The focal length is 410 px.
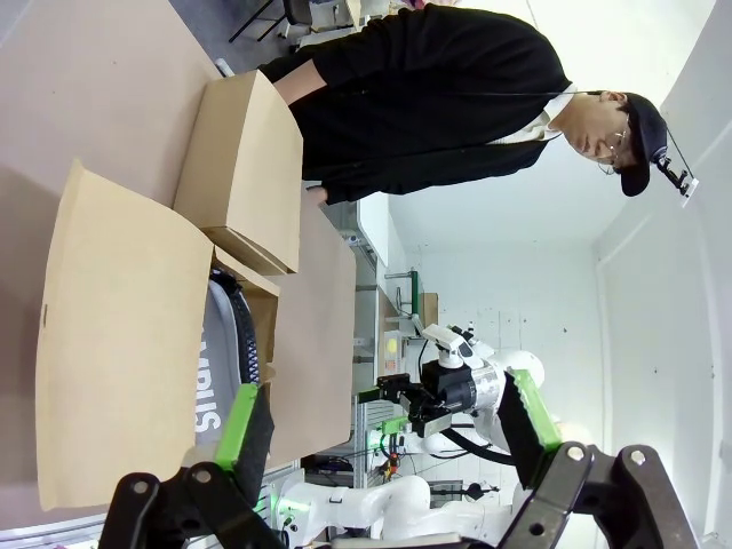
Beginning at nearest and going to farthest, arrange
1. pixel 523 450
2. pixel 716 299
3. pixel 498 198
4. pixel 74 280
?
pixel 523 450 → pixel 74 280 → pixel 716 299 → pixel 498 198

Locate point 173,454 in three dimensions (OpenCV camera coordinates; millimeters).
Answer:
(-171, 155, 320)

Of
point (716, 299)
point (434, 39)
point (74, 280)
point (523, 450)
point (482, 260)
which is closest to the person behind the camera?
point (523, 450)

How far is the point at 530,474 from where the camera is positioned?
0.329ft

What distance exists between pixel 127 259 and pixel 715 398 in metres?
2.839

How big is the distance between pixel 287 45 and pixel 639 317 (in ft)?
10.589

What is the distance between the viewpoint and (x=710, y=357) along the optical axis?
6.165 ft

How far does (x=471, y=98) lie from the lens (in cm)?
73.3

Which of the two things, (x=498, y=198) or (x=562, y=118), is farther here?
(x=498, y=198)

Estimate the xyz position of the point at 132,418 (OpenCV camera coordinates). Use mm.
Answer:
(-182, 107, 277)

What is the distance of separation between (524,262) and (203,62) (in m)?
3.537

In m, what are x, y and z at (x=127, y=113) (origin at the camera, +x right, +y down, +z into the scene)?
(-0.262, -0.183, 0.379)

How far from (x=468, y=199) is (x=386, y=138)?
2476 millimetres

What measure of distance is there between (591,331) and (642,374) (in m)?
0.708

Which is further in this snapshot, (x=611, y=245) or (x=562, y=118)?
(x=611, y=245)

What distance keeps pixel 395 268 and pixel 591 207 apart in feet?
6.105

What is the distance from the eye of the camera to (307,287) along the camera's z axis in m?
0.914

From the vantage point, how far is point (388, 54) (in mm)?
701

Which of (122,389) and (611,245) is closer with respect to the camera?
(122,389)

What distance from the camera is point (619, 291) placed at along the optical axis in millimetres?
3099

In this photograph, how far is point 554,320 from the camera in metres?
3.427

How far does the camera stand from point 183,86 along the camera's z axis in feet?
1.541

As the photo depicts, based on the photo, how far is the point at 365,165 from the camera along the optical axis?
87.6cm
